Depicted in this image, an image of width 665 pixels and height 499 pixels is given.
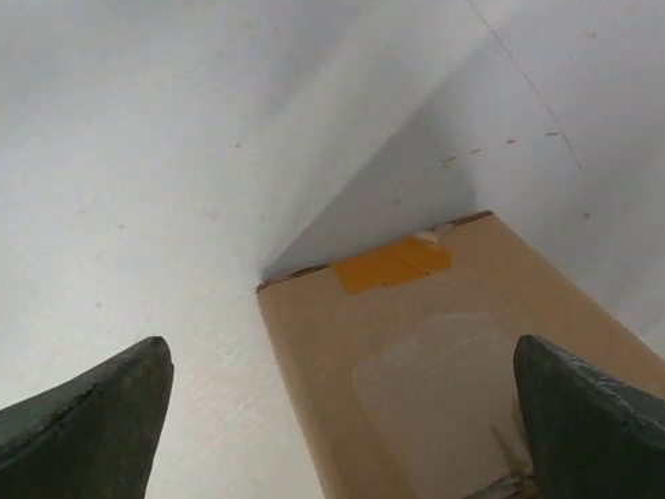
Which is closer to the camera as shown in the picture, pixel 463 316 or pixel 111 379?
pixel 111 379

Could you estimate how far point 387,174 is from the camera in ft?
0.71

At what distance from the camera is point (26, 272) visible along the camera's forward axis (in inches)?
7.38

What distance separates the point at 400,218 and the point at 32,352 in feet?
0.46

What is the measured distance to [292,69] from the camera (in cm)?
18.6

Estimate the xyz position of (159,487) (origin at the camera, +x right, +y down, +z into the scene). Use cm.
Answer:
(-7.5, 10.2, 24.9)

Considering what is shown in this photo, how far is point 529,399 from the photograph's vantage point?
0.440 ft

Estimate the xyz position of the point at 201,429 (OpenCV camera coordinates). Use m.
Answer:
(-0.054, 0.075, 0.242)

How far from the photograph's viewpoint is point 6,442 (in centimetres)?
8.2

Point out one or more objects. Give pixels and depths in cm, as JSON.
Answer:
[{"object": "box", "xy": [451, 388], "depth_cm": 16.1}]

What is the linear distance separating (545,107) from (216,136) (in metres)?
0.13

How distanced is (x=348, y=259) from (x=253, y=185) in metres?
0.05

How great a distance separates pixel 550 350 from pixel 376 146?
106mm

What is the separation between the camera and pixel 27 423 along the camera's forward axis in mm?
90

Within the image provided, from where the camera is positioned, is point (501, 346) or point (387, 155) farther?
point (387, 155)

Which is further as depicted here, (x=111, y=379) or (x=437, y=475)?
(x=437, y=475)

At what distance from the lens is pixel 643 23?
0.731 ft

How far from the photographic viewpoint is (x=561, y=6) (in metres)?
0.21
